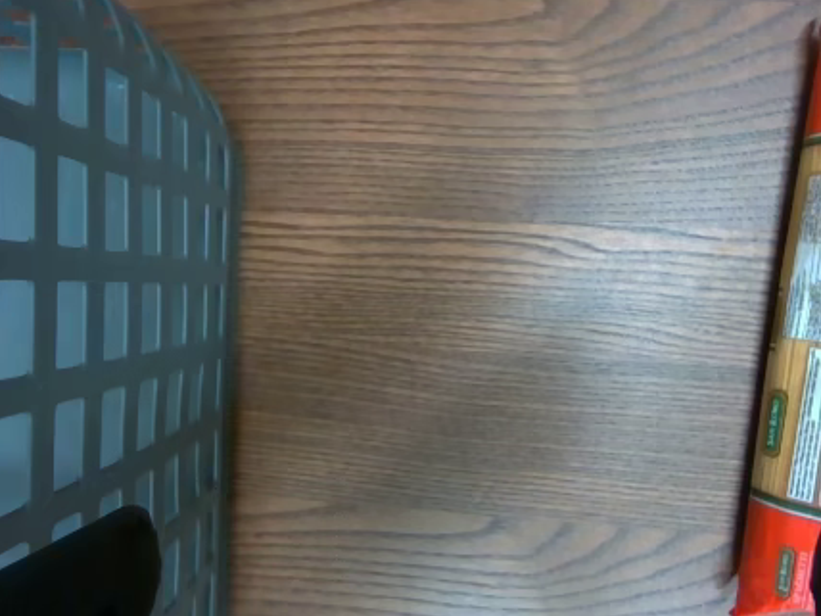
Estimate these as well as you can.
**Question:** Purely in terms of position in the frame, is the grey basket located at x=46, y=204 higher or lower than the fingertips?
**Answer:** Higher.

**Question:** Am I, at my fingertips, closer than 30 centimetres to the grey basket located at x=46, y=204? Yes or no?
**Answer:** Yes.

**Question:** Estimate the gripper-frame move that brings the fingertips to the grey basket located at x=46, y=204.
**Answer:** Left 13.2 centimetres, up 2.1 centimetres, forward 11.6 centimetres.

